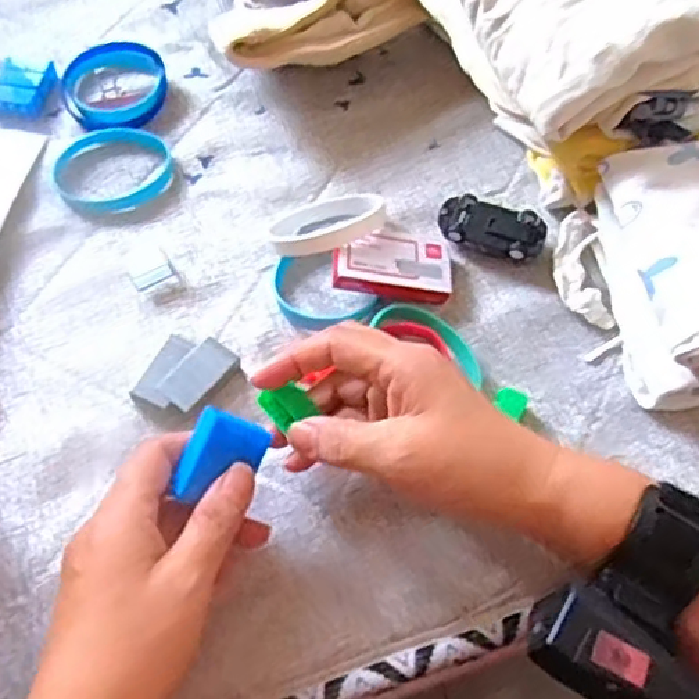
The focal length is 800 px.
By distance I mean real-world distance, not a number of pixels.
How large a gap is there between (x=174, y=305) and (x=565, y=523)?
0.252 m

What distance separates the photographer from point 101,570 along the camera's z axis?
1.106ft

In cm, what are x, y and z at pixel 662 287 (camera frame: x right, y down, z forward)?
(16.8, -3.3, 41.9)

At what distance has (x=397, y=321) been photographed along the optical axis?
45.4 centimetres

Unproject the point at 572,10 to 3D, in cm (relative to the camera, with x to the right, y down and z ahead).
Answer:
(11.9, -18.1, 40.2)

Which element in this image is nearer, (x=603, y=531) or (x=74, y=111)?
(x=603, y=531)

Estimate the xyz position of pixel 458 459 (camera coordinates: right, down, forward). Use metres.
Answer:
(0.046, 0.045, 0.341)

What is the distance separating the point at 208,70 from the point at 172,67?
0.026 metres

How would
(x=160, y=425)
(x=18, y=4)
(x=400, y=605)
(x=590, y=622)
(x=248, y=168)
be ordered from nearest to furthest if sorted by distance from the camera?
1. (x=590, y=622)
2. (x=400, y=605)
3. (x=160, y=425)
4. (x=248, y=168)
5. (x=18, y=4)

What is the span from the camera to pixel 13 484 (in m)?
0.425

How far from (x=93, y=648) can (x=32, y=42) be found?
433 mm

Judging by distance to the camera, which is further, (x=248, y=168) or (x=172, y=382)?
(x=248, y=168)

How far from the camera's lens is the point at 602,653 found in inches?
12.82

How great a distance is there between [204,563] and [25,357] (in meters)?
0.184

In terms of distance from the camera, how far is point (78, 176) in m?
0.507

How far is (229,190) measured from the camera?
0.511m

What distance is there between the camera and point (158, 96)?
0.539 meters

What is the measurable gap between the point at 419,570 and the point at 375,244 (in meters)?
0.178

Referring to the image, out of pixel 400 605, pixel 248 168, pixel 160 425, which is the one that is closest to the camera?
pixel 400 605

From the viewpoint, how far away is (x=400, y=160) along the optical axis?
52.3 centimetres

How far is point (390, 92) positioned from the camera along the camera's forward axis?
1.813ft

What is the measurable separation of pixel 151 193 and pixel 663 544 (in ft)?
1.168

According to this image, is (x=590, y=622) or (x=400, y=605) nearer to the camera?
(x=590, y=622)
